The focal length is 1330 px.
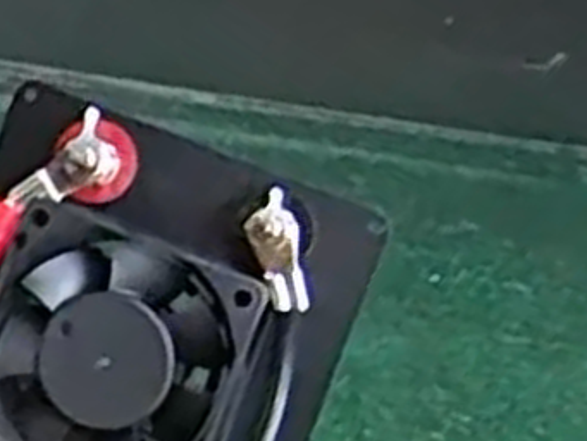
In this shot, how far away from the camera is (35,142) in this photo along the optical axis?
12.74 inches

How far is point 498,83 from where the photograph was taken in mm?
696

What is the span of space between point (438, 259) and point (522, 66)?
0.23 metres

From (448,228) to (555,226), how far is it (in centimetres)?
4.4

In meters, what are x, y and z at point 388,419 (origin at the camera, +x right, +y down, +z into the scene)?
(0.028, 0.059, 0.393)

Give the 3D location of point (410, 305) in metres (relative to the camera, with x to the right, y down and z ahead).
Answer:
(0.039, 0.029, 0.446)

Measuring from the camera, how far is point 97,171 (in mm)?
316

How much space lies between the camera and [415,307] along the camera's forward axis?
1.466ft

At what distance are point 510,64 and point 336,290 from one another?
39.9 centimetres

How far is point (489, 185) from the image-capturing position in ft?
1.75

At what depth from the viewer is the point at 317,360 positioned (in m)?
0.32

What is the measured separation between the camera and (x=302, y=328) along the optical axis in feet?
1.02

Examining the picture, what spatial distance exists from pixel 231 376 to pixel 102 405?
0.03 metres

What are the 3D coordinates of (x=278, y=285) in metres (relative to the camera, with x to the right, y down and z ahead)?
(-0.004, 0.015, 0.310)

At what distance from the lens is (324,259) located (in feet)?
1.04

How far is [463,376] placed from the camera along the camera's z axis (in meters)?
0.42

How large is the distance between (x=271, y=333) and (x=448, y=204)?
21.4 centimetres

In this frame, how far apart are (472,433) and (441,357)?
0.04 meters
